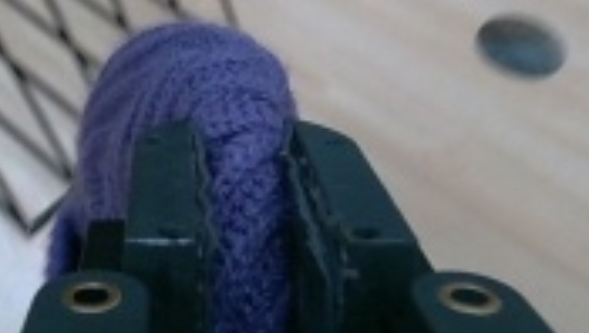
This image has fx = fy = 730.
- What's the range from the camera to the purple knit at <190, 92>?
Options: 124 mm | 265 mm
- 124 mm
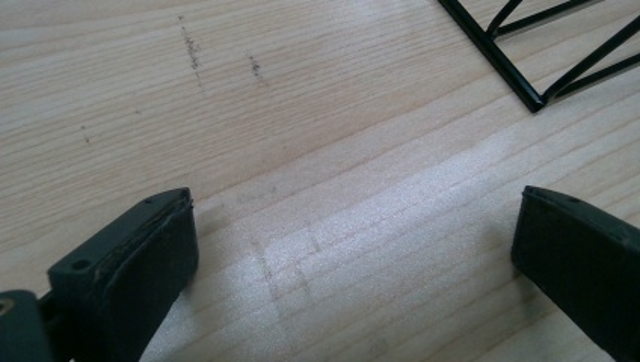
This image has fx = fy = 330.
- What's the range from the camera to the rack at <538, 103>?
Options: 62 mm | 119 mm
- 119 mm
